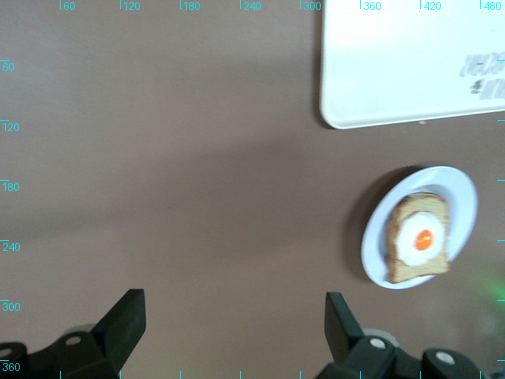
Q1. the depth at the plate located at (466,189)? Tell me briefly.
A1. It's about 48.5 cm away.

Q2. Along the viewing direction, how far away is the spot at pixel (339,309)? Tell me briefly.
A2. That's 13.1 cm.

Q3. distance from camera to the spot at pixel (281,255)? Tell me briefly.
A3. The spot at pixel (281,255) sits about 45.9 cm away.

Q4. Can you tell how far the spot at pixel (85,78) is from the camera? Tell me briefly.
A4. It's about 30.6 cm away.

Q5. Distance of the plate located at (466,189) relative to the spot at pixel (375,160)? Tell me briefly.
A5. The distance is about 16.7 cm.

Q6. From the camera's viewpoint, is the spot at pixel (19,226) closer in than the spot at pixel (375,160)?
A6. yes

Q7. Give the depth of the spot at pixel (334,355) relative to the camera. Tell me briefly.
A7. 13.2 cm from the camera.

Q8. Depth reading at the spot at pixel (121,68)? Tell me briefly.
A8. I'd estimate 31.3 cm.

